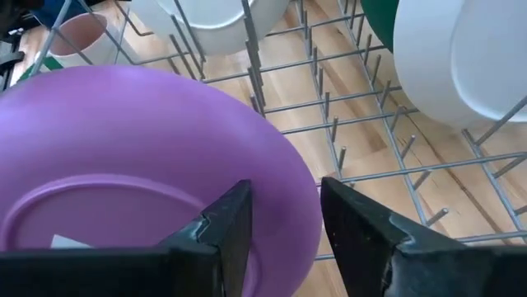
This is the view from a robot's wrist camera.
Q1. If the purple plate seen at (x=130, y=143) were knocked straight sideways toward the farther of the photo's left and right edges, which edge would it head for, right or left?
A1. Right.

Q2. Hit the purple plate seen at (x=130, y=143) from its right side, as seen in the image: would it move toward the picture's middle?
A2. No.

